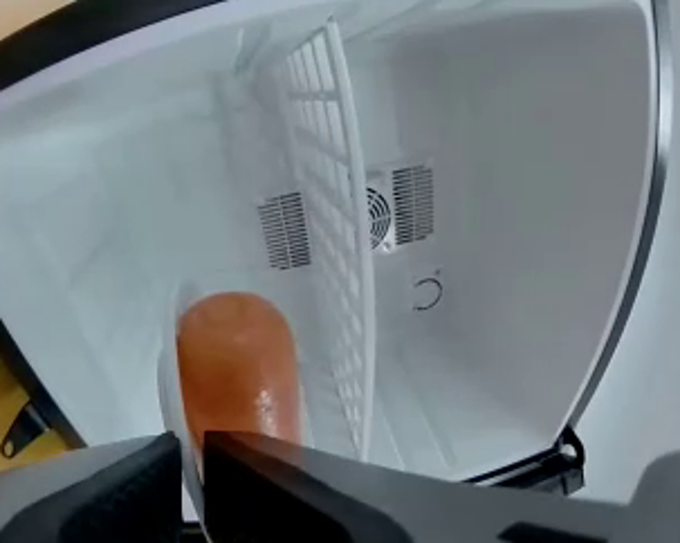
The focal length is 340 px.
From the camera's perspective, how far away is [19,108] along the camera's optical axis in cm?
9.5

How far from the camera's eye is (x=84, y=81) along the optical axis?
0.104 m

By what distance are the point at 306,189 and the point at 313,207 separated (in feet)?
0.070

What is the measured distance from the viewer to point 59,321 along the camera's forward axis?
0.568ft

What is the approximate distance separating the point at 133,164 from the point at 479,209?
0.375 metres

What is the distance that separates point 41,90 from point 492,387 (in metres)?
0.468

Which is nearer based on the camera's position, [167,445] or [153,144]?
[167,445]

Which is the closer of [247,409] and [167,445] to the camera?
[167,445]

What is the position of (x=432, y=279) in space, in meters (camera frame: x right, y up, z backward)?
(0.117, -0.010, -0.461)

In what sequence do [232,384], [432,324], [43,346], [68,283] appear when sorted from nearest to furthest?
[232,384] → [43,346] → [68,283] → [432,324]

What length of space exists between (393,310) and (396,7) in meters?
0.368

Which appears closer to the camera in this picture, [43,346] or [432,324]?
[43,346]

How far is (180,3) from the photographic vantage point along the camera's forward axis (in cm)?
9.6

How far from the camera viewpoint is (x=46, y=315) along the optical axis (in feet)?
0.526

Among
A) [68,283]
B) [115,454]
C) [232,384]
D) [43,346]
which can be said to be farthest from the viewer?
[68,283]

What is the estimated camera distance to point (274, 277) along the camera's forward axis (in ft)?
1.319

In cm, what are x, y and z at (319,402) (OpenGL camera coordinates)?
(-1.7, -15.2, -39.3)

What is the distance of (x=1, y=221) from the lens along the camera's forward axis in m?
0.126

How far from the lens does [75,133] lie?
22.6 cm

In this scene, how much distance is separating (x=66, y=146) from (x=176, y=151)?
110 millimetres

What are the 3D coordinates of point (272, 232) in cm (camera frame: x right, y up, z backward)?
(-7.2, 4.4, -37.5)

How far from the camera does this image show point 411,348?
0.460 m

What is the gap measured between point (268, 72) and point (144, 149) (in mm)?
143
